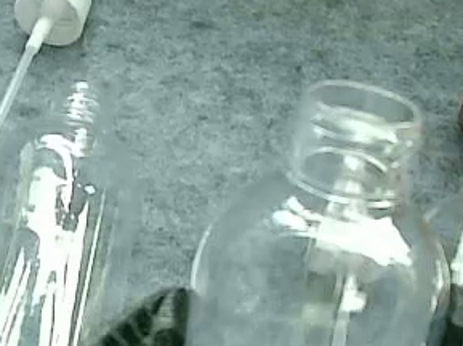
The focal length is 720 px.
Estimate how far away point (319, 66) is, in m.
0.266
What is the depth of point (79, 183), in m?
0.221
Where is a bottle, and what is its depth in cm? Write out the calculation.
Location: (321, 273)
Endpoints: (192, 306), (426, 341)
Size in the image = √((426 − 192)² + (341 − 306)²) = 237 px
Physical size ≈ 4.1 cm
Depth = focal length × physical size / size in the image = 720 × 4.1 / 237 = 12.5 cm
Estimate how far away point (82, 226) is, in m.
0.212
